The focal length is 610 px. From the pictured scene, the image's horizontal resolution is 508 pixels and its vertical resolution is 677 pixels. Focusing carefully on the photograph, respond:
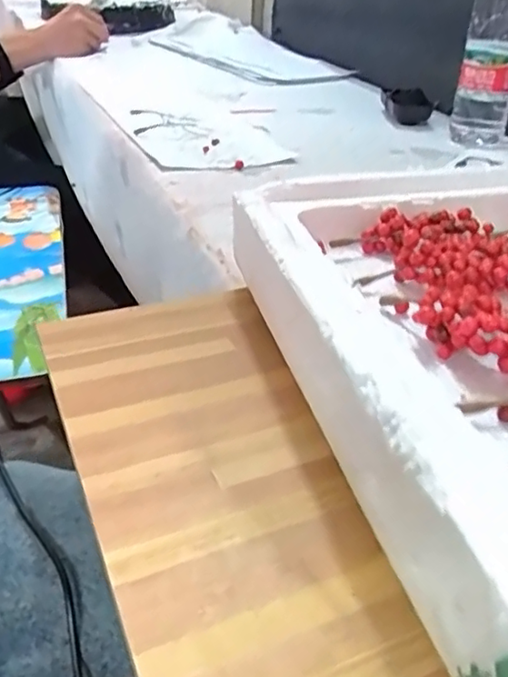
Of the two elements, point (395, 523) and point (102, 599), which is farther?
point (102, 599)

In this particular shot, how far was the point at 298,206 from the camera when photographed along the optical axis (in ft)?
1.14

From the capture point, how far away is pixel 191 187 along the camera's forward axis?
0.55 metres

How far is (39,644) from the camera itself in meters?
0.28

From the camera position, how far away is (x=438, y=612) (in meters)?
0.15

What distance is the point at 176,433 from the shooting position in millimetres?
257

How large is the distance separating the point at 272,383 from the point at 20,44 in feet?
3.50

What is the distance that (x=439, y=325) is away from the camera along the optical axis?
25.8 centimetres

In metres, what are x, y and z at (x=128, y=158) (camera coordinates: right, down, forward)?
(-0.130, -0.186, 0.637)

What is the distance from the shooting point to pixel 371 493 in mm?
192

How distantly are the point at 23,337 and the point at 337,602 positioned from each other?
0.61m

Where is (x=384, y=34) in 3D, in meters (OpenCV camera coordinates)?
(0.215, -0.499, 1.010)

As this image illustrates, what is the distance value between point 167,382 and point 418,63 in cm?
83.2

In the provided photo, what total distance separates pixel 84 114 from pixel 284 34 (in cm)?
65.7

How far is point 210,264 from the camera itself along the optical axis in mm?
432

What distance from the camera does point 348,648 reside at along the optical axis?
175 millimetres

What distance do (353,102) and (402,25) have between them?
188 mm

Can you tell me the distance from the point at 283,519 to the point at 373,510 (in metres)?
0.04

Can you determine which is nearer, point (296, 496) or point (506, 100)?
point (296, 496)

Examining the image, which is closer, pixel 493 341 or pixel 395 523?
pixel 395 523

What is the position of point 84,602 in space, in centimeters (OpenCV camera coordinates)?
(-7.8, 12.3, 28.1)

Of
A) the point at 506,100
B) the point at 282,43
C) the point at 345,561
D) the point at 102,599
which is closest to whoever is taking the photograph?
the point at 345,561

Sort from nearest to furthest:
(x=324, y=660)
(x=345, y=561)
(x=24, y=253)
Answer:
(x=324, y=660) → (x=345, y=561) → (x=24, y=253)
